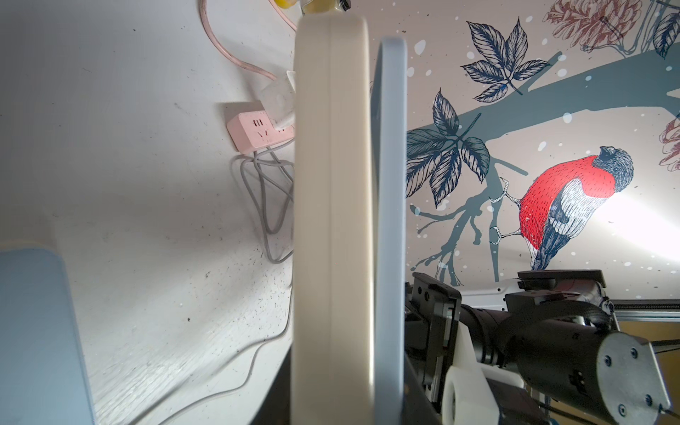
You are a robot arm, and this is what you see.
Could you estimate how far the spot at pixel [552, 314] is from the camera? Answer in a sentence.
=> It's about 0.220 m away.
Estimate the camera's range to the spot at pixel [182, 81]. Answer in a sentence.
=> Its depth is about 0.261 m.
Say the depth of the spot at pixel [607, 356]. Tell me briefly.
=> 0.166 m, roughly.
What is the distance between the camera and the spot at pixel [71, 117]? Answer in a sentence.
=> I'd say 0.178 m.
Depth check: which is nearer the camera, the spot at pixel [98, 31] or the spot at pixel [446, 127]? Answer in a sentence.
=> The spot at pixel [98, 31] is nearer the lens.
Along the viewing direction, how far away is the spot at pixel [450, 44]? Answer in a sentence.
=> The depth is 0.650 m.
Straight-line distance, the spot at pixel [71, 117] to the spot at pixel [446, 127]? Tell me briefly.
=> Somewhere around 0.761 m.
